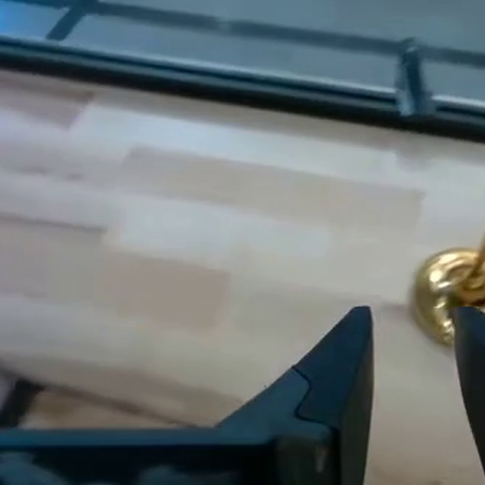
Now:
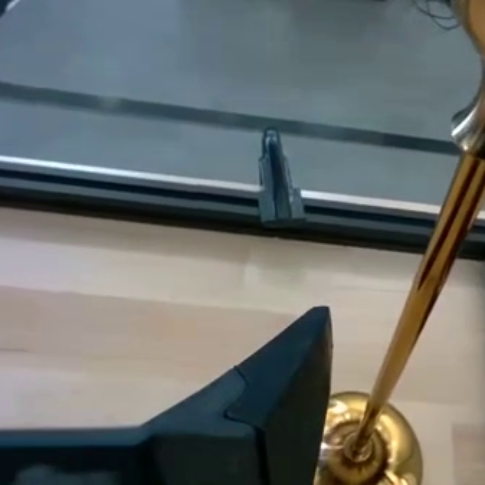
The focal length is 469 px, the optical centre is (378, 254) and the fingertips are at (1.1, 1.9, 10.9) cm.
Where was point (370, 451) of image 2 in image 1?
[481, 282]
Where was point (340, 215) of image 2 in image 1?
[467, 114]
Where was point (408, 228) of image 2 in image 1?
out of view
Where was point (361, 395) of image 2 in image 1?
[470, 250]
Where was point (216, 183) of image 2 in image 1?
[361, 86]
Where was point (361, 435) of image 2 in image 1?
[474, 272]
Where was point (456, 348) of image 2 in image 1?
out of view
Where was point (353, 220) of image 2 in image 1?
[478, 120]
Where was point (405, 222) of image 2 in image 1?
out of view
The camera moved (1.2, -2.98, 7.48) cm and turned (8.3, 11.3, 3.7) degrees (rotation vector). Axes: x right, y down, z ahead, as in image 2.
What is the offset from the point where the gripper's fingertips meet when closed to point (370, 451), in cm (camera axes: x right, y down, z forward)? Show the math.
In image 1: (481, 282)
Lens distortion: small
Corrected for the turn = (481, 282) rotated by (-8.3, -11.3, -3.7) degrees = (392, 346)
Parallax in y = 346 - 451 = -105 px
Pixels from centre = 346 - 254 = 92 px
Depth = (focal length × move down - pixels from centre × move ahead) / parallax = (469 × (-2.98) - 92 × 7.48) / (-105) = (-1397.62 - 688.16) / (-105) = -2085.78 / (-105) = 19.9 cm
Right of the camera = (x - centre x) × depth / focal length = (370 - 378) × 19.9 / 469 = -0.3 cm
Down from the camera = (y - centre y) × depth / focal length = (451 - 254) × 19.9 / 469 = 8.4 cm
Offset = (right, down, depth) - fingertips = (-0.3, 8.4, 19.9) - (1.1, 1.9, 10.9) = (-1.4, 6.5, 9.0) cm
Between the fingers? no
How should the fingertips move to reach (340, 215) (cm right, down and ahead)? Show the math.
In image 1: (467, 114)
Lens distortion: small
Corrected for the turn = (467, 114) rotated by (-8.3, -11.3, -3.7) degrees = (365, 185)
Parallax in y = 185 - 215 = -30 px
Pixels from centre = 185 - 254 = -69 px
Depth = (focal length × move down - pixels from centre × move ahead) / parallax = (469 × (-2.98) - (-69) × 7.48) / (-30) = (-1397.62 - (-516.12)) / (-30) = -881.5 / (-30) = 29.4 cm
Right of the camera = (x - centre x) × depth / focal length = (340 - 378) × 29.4 / 469 = -2.4 cm
Down from the camera = (y - centre y) × depth / focal length = (215 - 254) × 29.4 / 469 = -2.4 cm
Offset = (right, down, depth) - fingertips = (-2.4, -2.4, 29.4) - (1.1, 1.9, 10.9) = (-3.5, -4.3, 18.5) cm
Between the fingers? no
